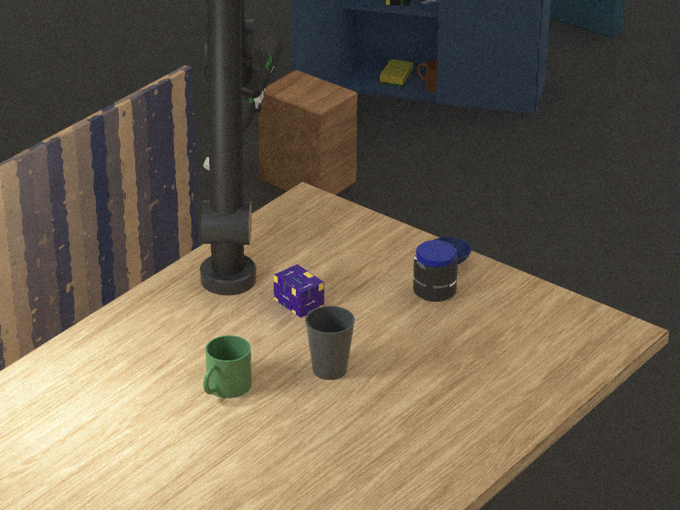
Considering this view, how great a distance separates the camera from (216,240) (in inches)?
148.86

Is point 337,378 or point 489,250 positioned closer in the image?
point 337,378

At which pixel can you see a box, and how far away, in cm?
(298, 290), 374.4 cm

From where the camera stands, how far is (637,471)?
438.8cm

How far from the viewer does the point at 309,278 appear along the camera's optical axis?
12.398 ft

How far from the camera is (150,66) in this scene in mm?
6029

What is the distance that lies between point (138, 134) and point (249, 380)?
2.804 feet

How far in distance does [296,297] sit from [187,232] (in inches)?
30.63

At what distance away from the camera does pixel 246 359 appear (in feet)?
11.577

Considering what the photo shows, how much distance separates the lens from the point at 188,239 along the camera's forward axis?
4.488m

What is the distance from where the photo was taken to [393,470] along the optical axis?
3.382 m

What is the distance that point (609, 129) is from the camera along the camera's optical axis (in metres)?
5.711

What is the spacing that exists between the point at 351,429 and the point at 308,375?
17.9 centimetres

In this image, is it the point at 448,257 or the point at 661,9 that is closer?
the point at 448,257

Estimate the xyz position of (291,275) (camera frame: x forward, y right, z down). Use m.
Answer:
(3.786, -0.092, 0.040)

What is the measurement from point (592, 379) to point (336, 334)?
18.92 inches

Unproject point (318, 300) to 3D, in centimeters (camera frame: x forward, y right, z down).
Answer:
(378.1, -4.1, 8.7)

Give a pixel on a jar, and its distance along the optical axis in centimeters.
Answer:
(435,271), 377.4 centimeters

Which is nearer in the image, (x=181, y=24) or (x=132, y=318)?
(x=132, y=318)
